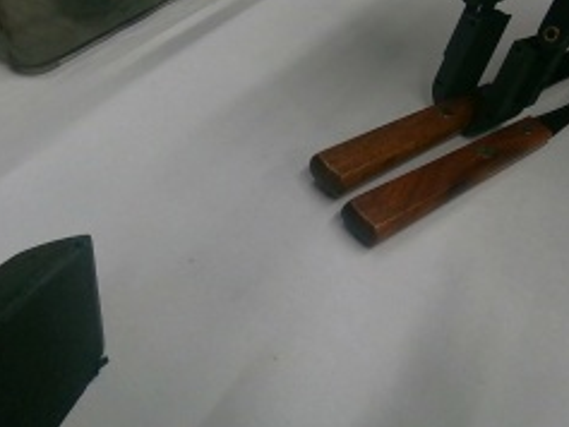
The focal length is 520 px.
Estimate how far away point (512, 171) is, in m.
0.201
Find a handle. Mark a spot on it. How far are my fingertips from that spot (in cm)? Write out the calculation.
Where the fingertips would meet: at (347, 253), depth ≈ 11.4 cm
Handle: at (385, 209), depth ≈ 16.7 cm
Forward = object depth - fingertip depth = 16.7 - 11.4 = 5.3 cm
Right of the fingertips ≈ 1.7 cm
Down from the fingertips ≈ -1.0 cm
Total distance = sqrt(forward^2 + right^2 + down^2) = sqrt(5.3^2 + 1.7^2 + (-1.0)^2) = 5.7 cm
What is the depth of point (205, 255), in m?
0.158
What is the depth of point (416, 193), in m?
0.174
